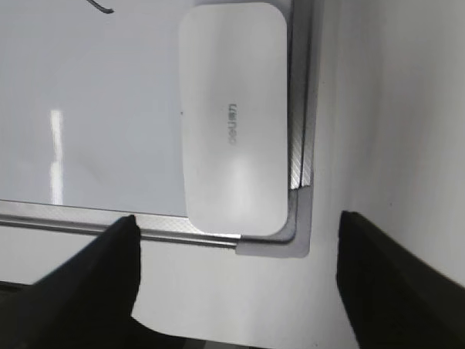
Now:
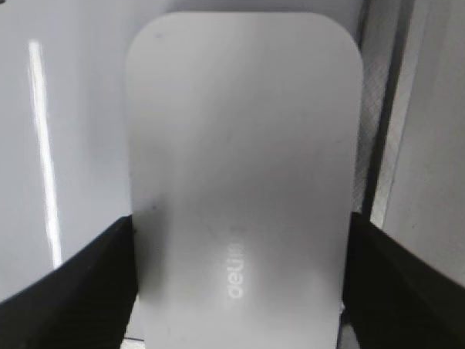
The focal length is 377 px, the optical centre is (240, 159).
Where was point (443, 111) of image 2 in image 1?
[353, 58]
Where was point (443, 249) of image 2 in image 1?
[366, 149]
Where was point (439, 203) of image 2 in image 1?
[359, 118]
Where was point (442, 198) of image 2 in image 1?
[360, 115]
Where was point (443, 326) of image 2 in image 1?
on the gripper
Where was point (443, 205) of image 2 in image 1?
[361, 119]
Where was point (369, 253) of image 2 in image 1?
on the gripper
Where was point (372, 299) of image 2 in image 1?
on the gripper
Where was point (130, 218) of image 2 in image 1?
on the gripper
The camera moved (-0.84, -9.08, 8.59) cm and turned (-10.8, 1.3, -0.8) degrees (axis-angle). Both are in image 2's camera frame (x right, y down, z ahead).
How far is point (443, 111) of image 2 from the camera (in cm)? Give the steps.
Same point in image 1: (353, 58)
Lens distortion: small
Without the rotation = (353, 58) rotated by (10.8, -1.3, 0.8) degrees = (353, -21)
Parallax in y = -21 − 111 = -132 px
Pixels from centre = -21 − 159 = -180 px
Depth = (focal length × move down − pixels from centre × move ahead) / parallax = (377 × (-9.08) − (-180) × 8.59) / (-132) = (-3423.16 − (-1546.2)) / (-132) = -1876.96 / (-132) = 14.2 cm
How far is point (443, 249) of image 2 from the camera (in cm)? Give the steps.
Same point in image 1: (366, 149)
Lens distortion: small
Without the rotation = (366, 149) rotated by (10.8, -1.3, 0.8) degrees = (360, 79)
Parallax in y = 79 − 249 = -170 px
Pixels from centre = 79 − 159 = -80 px
Depth = (focal length × move down − pixels from centre × move ahead) / parallax = (377 × (-9.08) − (-80) × 8.59) / (-170) = (-3423.16 − (-687.2)) / (-170) = -2735.96 / (-170) = 16.1 cm
